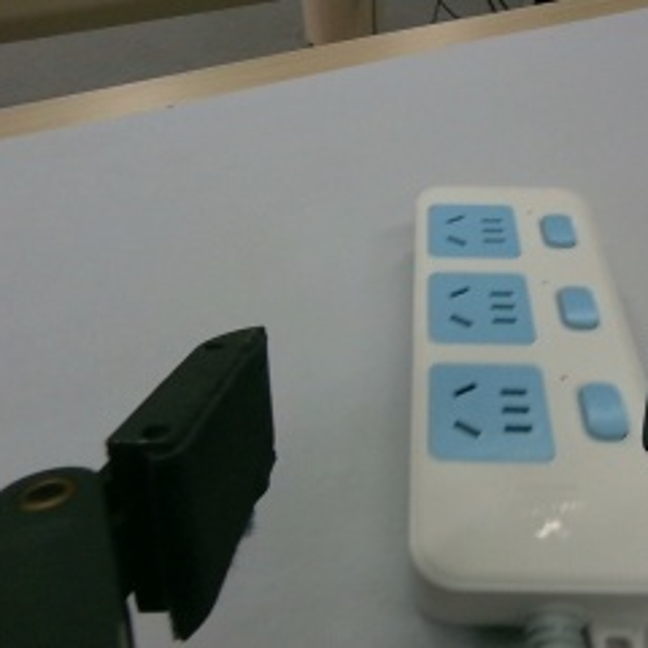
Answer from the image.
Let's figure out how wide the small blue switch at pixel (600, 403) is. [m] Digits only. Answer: 0.013
